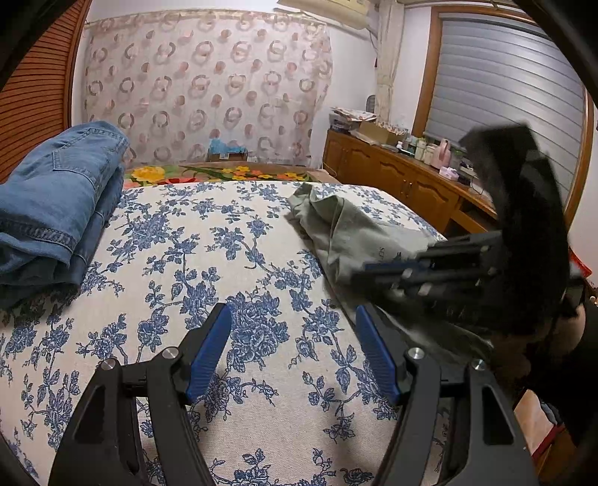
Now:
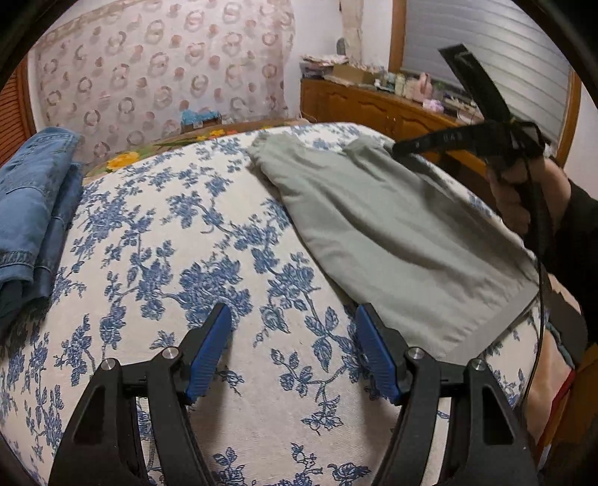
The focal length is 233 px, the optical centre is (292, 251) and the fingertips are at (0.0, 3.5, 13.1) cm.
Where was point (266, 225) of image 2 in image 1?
[301, 272]
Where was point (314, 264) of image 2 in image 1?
[340, 310]
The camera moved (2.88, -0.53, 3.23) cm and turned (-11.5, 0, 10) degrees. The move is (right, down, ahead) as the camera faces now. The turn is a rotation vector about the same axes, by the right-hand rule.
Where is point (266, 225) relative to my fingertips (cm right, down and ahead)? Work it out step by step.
Match in image 1: (301, 272)
Lens distortion: small
Without the rotation = (301, 272) rotated by (11.5, 0, -10) degrees = (300, 223)
Parallax in x = 300 - 266 = 34 px
Pixels from centre = 300 - 292 = 8 px
Depth = (focal length * move right - pixels from centre * move ahead) / parallax = (233 * 2.88 - 8 * 3.23) / 34 = (671.04 - 25.84) / 34 = 645.2 / 34 = 19.0 cm
Right of the camera = (x - centre x) * depth / focal length = (266 - 292) * 19.0 / 233 = -2.1 cm
Down from the camera = (y - centre y) * depth / focal length = (225 - 251) * 19.0 / 233 = -2.1 cm
From the fingertips = (right, down, depth) - fingertips = (-2.1, -2.1, 19.0) - (0.0, 3.5, 13.1) = (-2.1, -5.6, 5.9) cm
Between the fingers? no
